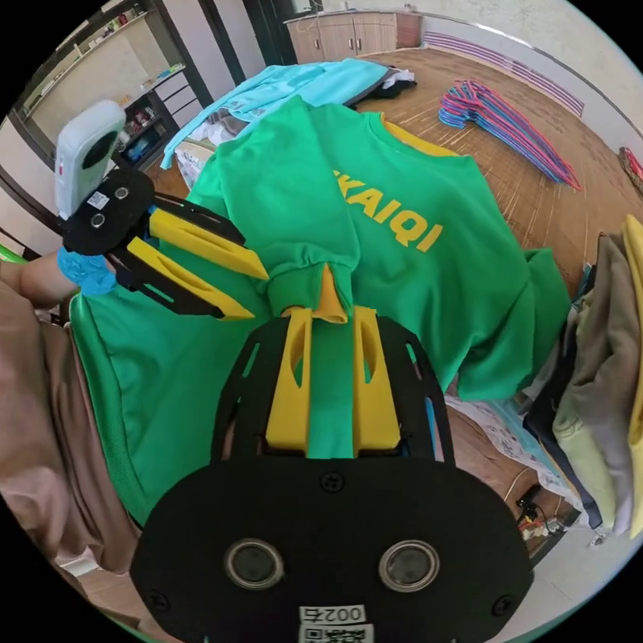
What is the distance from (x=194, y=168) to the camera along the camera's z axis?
0.52 metres

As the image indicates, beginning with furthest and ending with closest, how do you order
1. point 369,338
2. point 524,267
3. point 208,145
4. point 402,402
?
point 208,145 > point 524,267 > point 369,338 > point 402,402

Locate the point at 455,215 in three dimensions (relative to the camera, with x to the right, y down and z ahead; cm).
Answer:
(17.9, -14.1, 23.4)

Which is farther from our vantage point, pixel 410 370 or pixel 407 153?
pixel 407 153

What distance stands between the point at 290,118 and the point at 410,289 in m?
0.41

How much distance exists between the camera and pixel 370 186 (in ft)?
0.96

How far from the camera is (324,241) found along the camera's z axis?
275mm

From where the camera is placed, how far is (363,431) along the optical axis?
63 millimetres

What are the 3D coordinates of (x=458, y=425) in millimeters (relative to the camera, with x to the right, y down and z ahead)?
(533, 415, 693)

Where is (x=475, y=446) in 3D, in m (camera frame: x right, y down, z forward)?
(0.614, 0.517, 0.654)

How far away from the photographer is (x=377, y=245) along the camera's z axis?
0.860 feet

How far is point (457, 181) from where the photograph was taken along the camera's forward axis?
25.4cm

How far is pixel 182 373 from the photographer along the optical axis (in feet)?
0.76

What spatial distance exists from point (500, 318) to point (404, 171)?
10.97 inches

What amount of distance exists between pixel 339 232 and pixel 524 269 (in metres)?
0.23

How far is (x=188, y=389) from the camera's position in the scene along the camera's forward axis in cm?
22.3

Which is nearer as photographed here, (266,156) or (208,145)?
(266,156)

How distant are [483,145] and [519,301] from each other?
0.45 meters

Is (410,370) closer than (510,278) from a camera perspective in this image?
Yes

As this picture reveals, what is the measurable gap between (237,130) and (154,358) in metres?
0.56

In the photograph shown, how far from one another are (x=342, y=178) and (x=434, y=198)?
0.15 m

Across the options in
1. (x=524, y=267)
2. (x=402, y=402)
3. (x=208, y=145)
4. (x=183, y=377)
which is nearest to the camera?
(x=402, y=402)

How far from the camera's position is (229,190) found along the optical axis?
1.032 feet
